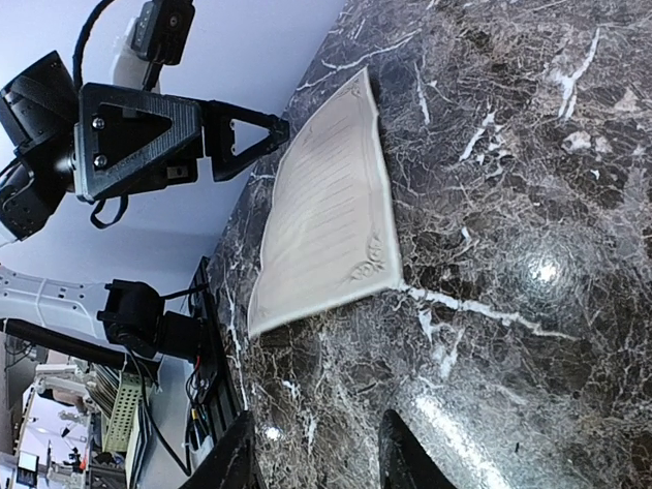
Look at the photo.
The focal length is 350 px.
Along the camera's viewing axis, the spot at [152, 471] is 21in out.
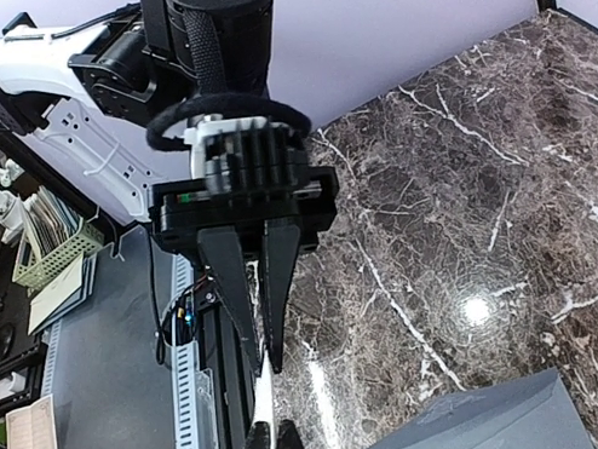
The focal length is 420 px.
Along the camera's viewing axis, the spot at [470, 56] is 25in out.
